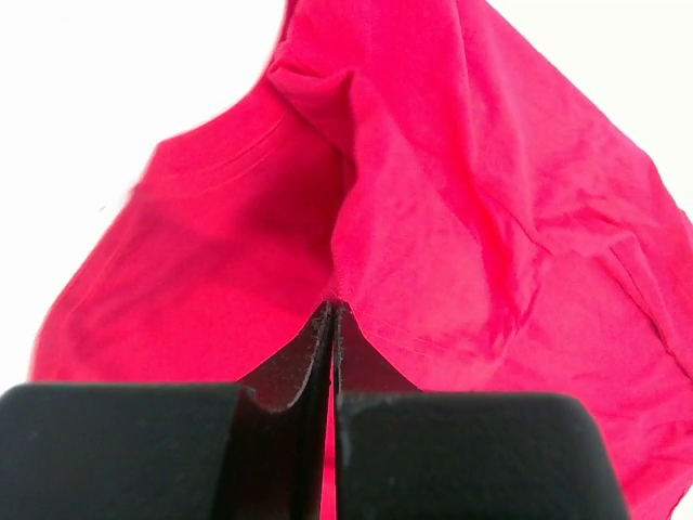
**Question:** What depth does the camera see the surface at <665, 446> at, in cm? Roughly is fine. Format: JSON
**Answer:** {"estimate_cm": 41}

**Question:** Out of the surface at <448, 135> and the surface at <664, 491>, which one is the farther away? Format: JSON
**Answer:** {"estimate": "surface at <664, 491>"}

**Question:** How far from the camera would you say the surface at <615, 335> is, in cm? Roughly is fine. Format: JSON
**Answer:** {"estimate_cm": 34}

**Question:** Please report the distance between the lens and the surface at <335, 142>. In cm, please. Roughly is fine. Format: JSON
**Answer:** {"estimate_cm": 21}

**Question:** Depth to the surface at <266, 211>, please. In cm, please. Roughly is fine. Format: JSON
**Answer:** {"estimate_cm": 21}

